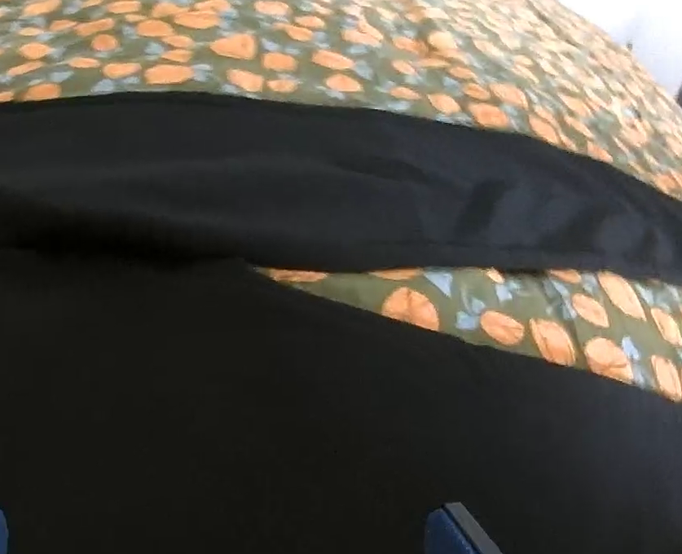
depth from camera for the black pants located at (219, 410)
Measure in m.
0.203 meters.

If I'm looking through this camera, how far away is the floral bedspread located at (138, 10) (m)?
0.519 meters.

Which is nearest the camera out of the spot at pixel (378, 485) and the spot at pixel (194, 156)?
The spot at pixel (378, 485).

